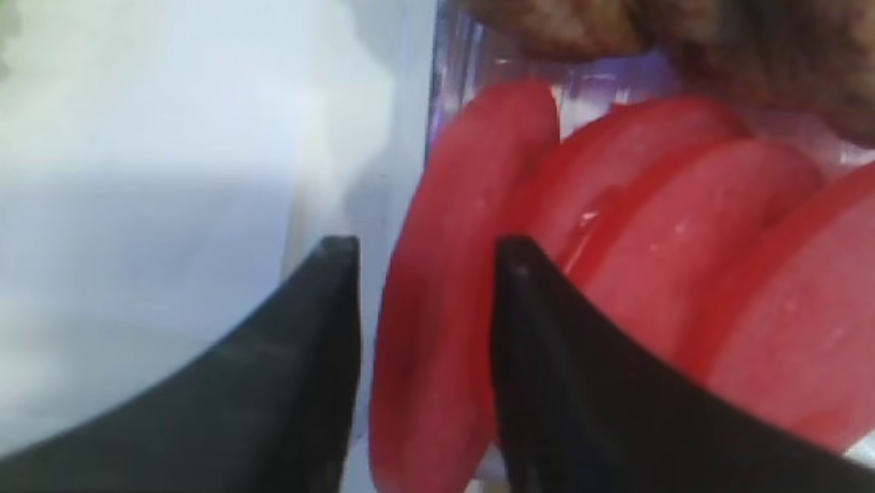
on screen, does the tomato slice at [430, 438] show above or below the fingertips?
below
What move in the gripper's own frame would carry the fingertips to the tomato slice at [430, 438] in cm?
0.1 centimeters right, then 2.1 centimeters down, then 0.9 centimeters back
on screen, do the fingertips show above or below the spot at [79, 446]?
above
